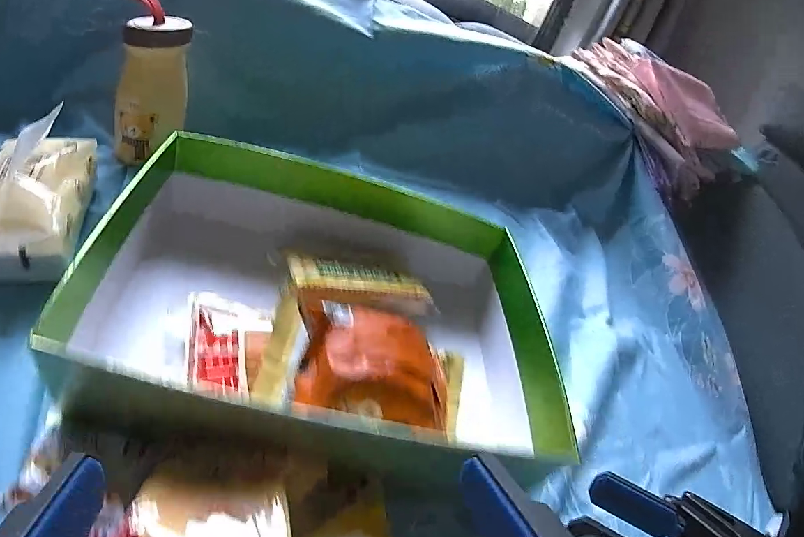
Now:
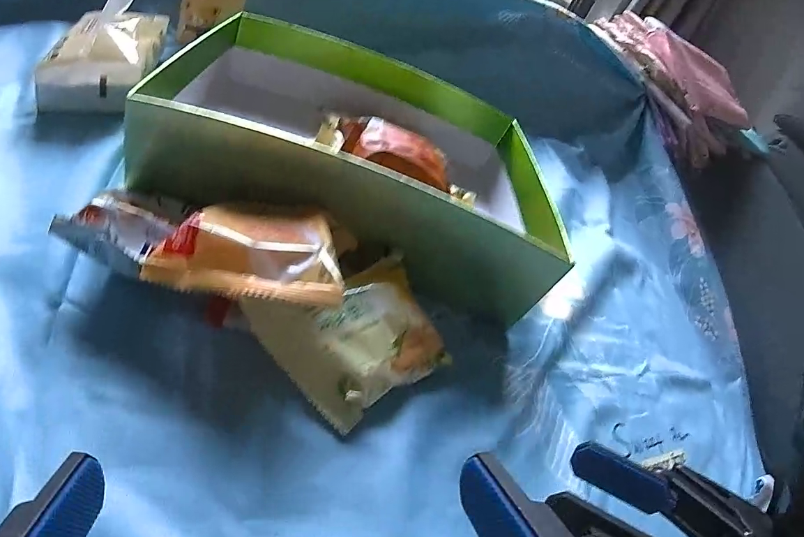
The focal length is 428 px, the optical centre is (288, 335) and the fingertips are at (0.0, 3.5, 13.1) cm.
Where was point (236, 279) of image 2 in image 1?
out of view
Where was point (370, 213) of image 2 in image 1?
[342, 451]
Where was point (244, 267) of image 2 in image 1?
out of view
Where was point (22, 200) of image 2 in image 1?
out of view
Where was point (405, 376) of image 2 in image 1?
out of view
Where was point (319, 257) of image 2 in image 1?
out of view
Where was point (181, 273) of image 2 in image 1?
out of view
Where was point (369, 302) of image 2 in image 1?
out of view
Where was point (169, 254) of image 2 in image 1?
out of view
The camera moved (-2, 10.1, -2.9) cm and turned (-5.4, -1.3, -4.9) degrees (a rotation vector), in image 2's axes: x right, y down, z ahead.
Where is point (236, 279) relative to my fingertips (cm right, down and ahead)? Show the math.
In image 1: out of view, so can't triangulate
Estimated depth ≈ 16.6 cm
Right of the camera = (x - centre x) * depth / focal length = (236 - 288) * 16.6 / 428 = -2.0 cm
Down from the camera = (y - centre y) * depth / focal length = (279 - 335) * 16.6 / 428 = -2.2 cm
Offset = (right, down, depth) - fingertips = (-2.0, -2.2, 16.6) - (0.0, 3.5, 13.1) = (-2.0, -5.7, 3.5) cm
Would the fingertips close on that exact spot? no
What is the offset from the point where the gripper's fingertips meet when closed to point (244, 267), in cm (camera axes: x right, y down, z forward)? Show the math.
In image 1: out of view, so can't triangulate
Estimated depth ≈ 16.8 cm
Right of the camera = (x - centre x) * depth / focal length = (244 - 288) * 16.8 / 428 = -1.7 cm
Down from the camera = (y - centre y) * depth / focal length = (267 - 335) * 16.8 / 428 = -2.7 cm
Offset = (right, down, depth) - fingertips = (-1.7, -2.7, 16.8) - (0.0, 3.5, 13.1) = (-1.7, -6.2, 3.7) cm
Would the fingertips close on that exact spot? no
